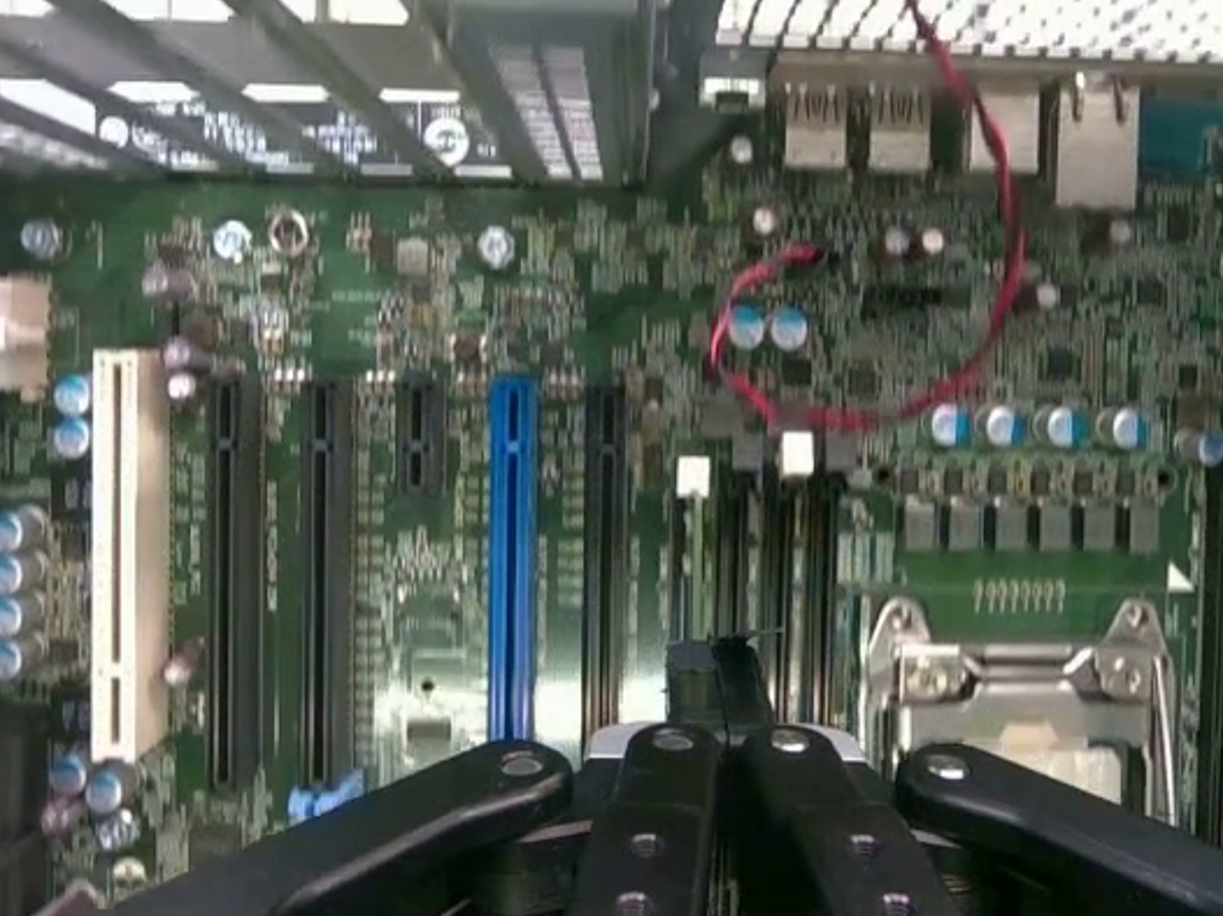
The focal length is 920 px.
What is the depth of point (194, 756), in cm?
20.4
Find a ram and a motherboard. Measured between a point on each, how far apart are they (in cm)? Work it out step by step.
Ram: at (129, 398), depth ≈ 18.9 cm
Motherboard: at (466, 475), depth ≈ 20.6 cm
Offset in the image plane ≈ 6.9 cm
Depth offset = 20.6 - 18.9 = 1.7 cm
Straight-line distance = √(offset in the image plane² + depth offset²) = √(6.9² + 1.7²) = 7.1 cm
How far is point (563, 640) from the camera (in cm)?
20.6
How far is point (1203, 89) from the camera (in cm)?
18.2
